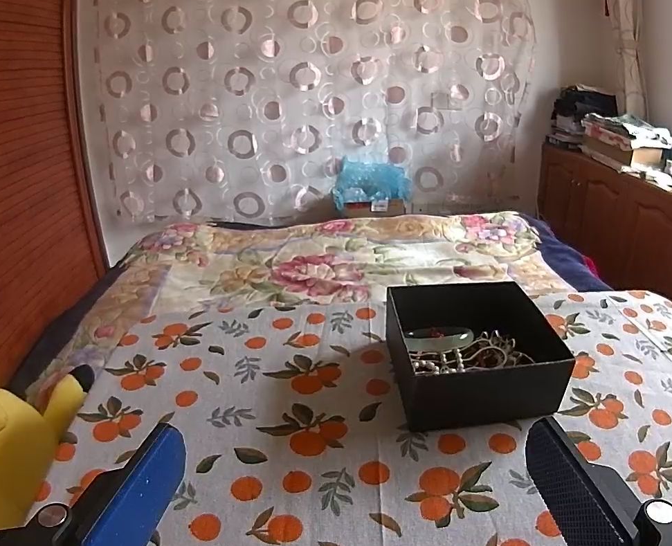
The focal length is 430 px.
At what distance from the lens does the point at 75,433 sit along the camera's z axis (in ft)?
0.960

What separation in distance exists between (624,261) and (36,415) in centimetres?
199.7

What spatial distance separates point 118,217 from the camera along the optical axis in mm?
2110

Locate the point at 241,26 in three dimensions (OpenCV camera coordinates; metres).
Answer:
(-0.463, -1.196, 1.782)

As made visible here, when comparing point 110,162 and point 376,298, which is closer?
point 376,298

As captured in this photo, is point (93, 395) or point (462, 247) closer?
point (93, 395)

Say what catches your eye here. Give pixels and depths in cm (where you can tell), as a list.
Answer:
- pale green bangle (437,334)
- orange-print cloth (330,526): 22.7 cm
- floral quilt (330,257): 131.9 cm
- black open box (486,395): 28.1 cm

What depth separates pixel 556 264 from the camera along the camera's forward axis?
1213mm

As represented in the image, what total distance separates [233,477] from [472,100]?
7.070 ft

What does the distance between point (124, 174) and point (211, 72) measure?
0.693 m

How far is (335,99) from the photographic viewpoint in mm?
1990

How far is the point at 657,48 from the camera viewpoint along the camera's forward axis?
145.3cm

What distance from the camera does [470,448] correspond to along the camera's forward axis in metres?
0.278

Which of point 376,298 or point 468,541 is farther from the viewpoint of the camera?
point 376,298

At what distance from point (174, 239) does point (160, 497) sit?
1.383 m

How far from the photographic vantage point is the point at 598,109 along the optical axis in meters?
1.762

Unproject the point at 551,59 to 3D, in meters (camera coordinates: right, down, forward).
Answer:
(1.151, -1.193, 1.908)

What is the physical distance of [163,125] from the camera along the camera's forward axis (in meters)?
1.945
